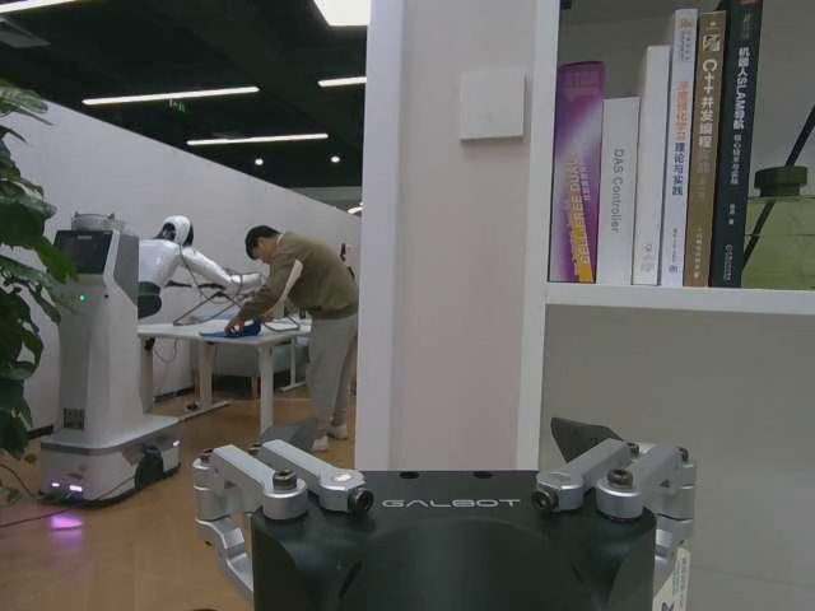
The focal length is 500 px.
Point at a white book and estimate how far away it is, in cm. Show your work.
Position in the image: (620, 113)
Opposite edges: (600, 190), (634, 191)
Apparent size = √((634 − 600)² + (191 − 190)²) = 34 px
True size ≈ 3.0 cm
Depth = focal length × true size ÷ apparent size = 500 × 3.0 ÷ 34 = 44.1 cm
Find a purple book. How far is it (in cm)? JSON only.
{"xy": [578, 102], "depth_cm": 46.1}
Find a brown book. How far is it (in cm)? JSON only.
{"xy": [711, 22], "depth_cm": 42.2}
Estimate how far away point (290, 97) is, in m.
6.117
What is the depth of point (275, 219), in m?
5.275
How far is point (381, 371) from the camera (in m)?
0.716
